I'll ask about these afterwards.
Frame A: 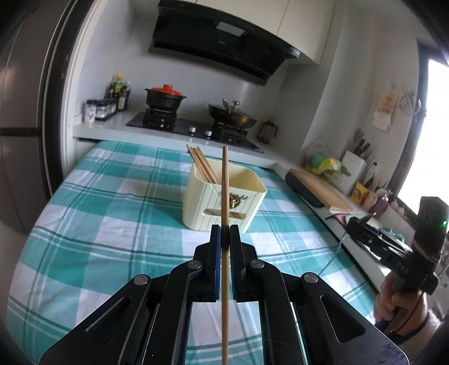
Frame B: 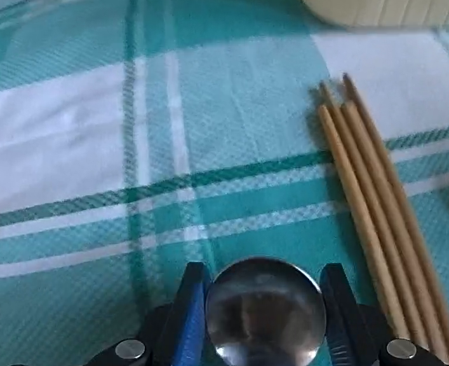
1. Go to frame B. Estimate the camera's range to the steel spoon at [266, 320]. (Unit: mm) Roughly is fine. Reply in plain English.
Depth: 99 mm.
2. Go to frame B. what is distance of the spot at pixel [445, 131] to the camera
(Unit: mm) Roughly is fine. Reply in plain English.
Maybe 162 mm.
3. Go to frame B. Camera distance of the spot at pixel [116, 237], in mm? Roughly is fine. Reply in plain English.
About 148 mm from the camera.
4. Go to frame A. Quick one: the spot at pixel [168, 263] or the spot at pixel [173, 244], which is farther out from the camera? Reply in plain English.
the spot at pixel [173, 244]
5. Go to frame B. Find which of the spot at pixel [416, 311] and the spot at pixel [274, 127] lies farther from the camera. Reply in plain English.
It's the spot at pixel [274, 127].
